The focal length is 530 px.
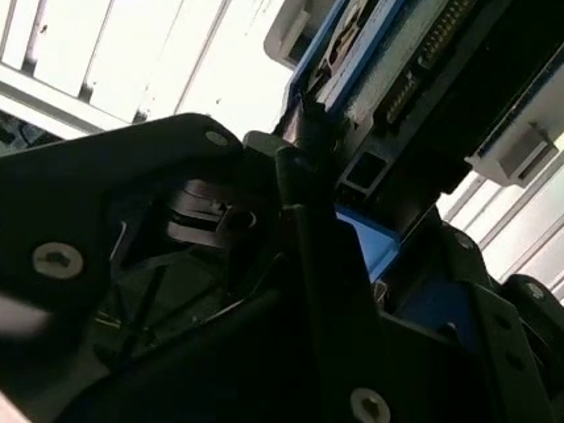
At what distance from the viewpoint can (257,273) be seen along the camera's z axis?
10.2 cm

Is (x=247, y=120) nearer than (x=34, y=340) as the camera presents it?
No

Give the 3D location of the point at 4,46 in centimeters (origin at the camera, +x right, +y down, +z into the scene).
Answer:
(-18.6, -11.1, 35.8)

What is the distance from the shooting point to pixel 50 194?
0.262 feet

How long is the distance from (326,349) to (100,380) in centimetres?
2.8

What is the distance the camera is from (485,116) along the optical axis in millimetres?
106

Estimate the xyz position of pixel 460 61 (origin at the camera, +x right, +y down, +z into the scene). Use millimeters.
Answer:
(36, -30, 101)

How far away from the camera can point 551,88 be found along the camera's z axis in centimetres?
32.8

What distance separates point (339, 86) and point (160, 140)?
6.0cm

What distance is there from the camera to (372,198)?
12.0cm

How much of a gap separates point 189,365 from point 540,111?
339mm

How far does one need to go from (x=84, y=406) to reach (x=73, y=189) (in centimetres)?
3.5

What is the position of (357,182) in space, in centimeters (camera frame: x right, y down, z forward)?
(1.7, -0.7, 11.9)

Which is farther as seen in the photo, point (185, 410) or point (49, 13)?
point (49, 13)

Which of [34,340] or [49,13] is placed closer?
[34,340]

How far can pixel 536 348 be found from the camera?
105 mm

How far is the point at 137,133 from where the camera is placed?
0.10m

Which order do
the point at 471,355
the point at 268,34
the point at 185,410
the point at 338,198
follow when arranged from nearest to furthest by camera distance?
the point at 185,410 < the point at 471,355 < the point at 338,198 < the point at 268,34

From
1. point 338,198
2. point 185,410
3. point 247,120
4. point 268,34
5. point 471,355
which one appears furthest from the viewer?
point 247,120

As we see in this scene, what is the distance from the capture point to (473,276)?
0.369ft

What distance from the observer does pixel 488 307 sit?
0.10 m

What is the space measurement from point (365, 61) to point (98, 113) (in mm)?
291

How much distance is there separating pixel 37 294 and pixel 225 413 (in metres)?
0.03
